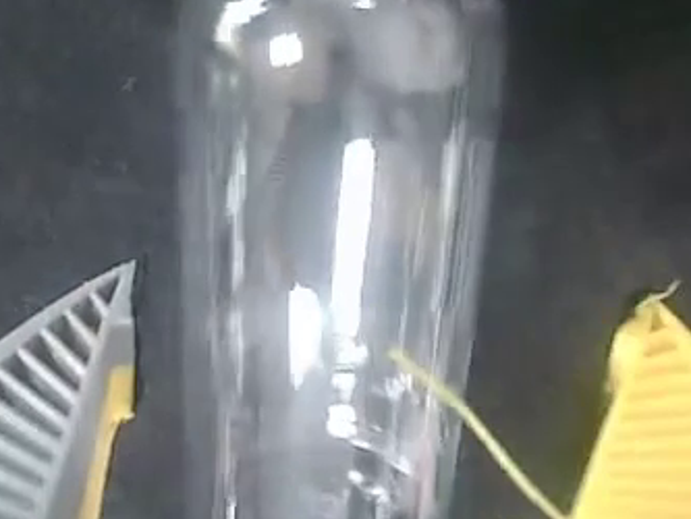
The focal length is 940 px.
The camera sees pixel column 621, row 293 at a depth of 6 inches.
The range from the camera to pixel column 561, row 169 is 6 inches.
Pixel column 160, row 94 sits 6 inches from the camera.
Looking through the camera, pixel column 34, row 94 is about 6 inches away.
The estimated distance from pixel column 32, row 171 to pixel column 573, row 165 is 4 inches.
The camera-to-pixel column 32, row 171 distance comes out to 6 inches.
